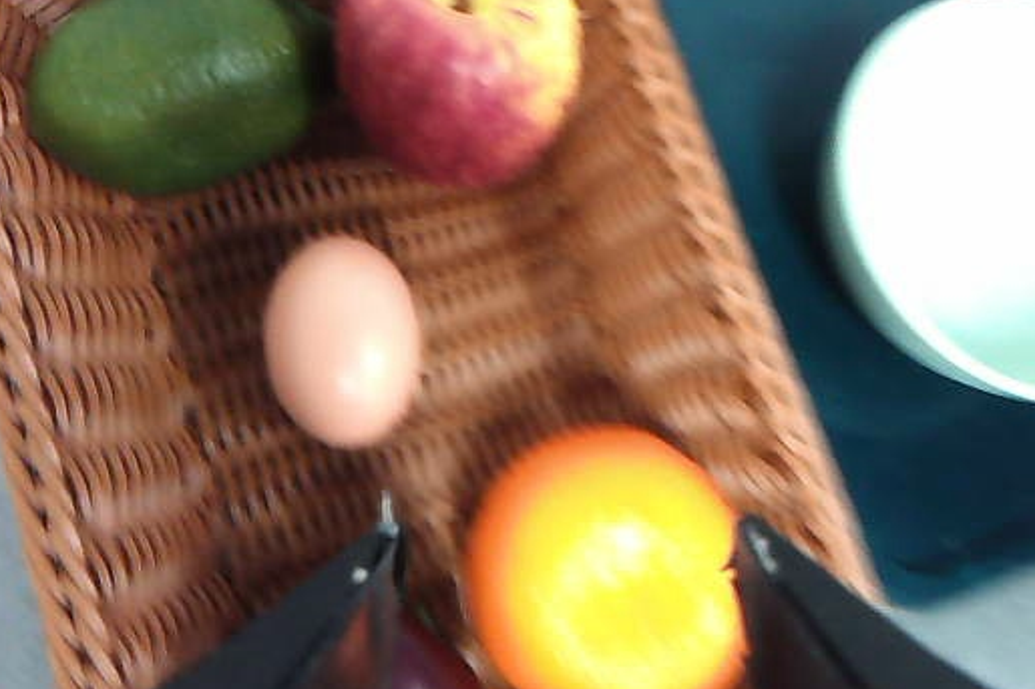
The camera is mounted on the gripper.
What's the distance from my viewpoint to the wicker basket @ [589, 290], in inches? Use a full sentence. Looking through the camera, the wicker basket @ [589, 290] is about 12.1 inches away.
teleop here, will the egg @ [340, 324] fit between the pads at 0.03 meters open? Nope.
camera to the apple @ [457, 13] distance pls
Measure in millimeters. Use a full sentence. The apple @ [457, 13] sits 246 millimeters from the camera.
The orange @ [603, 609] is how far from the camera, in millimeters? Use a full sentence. The orange @ [603, 609] is at a depth of 232 millimeters.
